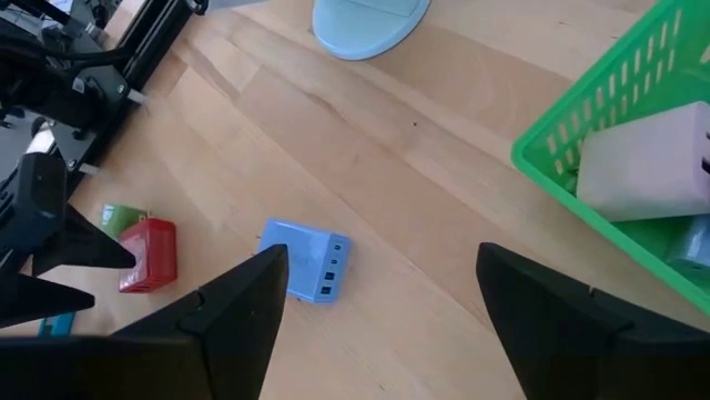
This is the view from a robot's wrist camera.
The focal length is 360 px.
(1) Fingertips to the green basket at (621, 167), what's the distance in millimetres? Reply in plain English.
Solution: It's 115 mm.
